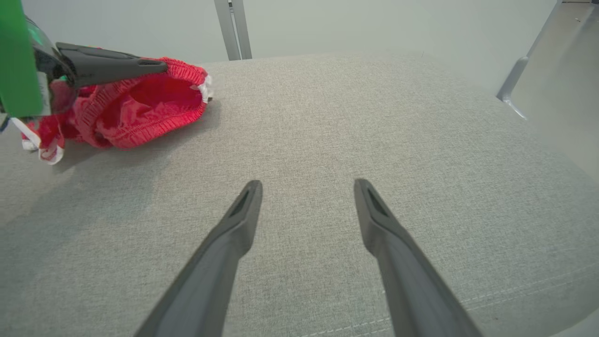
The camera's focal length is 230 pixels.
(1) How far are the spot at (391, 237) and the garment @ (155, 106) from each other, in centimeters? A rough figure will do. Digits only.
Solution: 27
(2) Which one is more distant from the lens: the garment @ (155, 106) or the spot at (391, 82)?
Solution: spot at (391, 82)
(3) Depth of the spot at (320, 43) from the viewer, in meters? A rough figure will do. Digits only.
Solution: 0.73
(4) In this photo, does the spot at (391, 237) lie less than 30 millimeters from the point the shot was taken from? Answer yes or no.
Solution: no
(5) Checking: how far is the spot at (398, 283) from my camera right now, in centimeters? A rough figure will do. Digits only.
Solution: 7
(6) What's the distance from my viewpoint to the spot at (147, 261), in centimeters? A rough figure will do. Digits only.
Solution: 19
